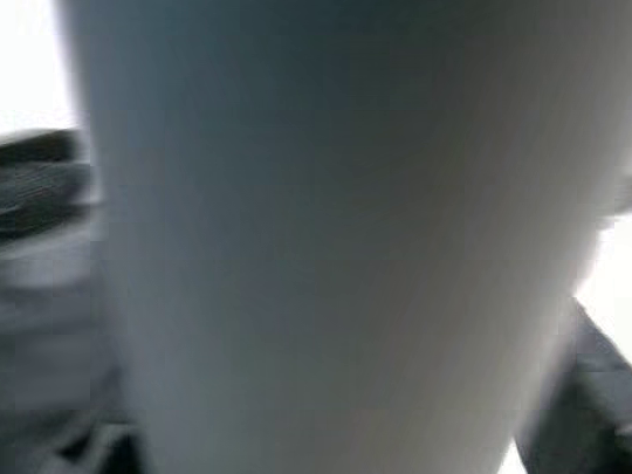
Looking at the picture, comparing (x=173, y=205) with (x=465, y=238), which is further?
(x=465, y=238)

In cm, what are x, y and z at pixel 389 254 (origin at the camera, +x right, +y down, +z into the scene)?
(1.2, 0.3, 7.5)

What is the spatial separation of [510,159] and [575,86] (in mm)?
13

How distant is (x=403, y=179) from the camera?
70mm

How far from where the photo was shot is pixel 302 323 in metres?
0.082

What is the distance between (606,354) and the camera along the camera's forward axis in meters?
0.070

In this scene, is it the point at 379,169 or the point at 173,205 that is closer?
the point at 173,205

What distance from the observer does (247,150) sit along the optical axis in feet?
0.247

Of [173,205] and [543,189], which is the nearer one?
[173,205]

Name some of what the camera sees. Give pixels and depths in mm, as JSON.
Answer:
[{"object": "white tube", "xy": [327, 229], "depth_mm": 76}]

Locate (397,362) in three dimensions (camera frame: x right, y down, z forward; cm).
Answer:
(1.4, 2.1, 8.0)

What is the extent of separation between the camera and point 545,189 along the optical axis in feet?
0.213

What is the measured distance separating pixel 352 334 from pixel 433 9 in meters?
0.051

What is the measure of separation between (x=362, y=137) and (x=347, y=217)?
0.51 inches

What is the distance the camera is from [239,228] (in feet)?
0.250

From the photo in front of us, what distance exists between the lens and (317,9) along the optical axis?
0.212 feet

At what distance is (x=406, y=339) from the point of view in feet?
0.262
